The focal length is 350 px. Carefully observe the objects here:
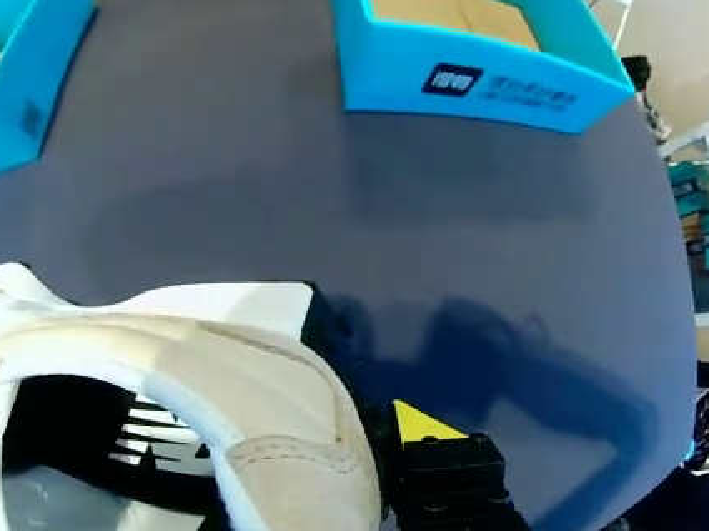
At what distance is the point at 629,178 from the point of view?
1.503 ft

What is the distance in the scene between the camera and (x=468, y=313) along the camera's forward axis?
1.181 feet

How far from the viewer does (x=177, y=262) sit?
317mm

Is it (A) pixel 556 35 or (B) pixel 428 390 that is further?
(A) pixel 556 35

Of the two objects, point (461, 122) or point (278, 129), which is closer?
point (278, 129)

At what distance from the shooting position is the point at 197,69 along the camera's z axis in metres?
0.357

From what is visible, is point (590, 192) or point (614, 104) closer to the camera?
point (614, 104)

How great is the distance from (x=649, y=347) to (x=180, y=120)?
2.433ft

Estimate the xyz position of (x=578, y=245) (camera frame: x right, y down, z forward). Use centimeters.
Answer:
(30.2, -2.9, 40.5)

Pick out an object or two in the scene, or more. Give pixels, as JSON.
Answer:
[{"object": "shoe", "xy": [60, 348]}]

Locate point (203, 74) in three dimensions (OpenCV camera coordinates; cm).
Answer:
(-18.6, -23.6, 35.7)

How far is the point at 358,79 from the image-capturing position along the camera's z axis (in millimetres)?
323

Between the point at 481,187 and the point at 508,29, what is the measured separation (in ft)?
1.122

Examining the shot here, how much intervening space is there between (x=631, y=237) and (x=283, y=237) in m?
0.521

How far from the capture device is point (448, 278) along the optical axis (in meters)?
0.363

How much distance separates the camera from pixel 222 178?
1.114 ft

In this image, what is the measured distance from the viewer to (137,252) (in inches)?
12.24

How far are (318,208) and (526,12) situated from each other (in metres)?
0.559
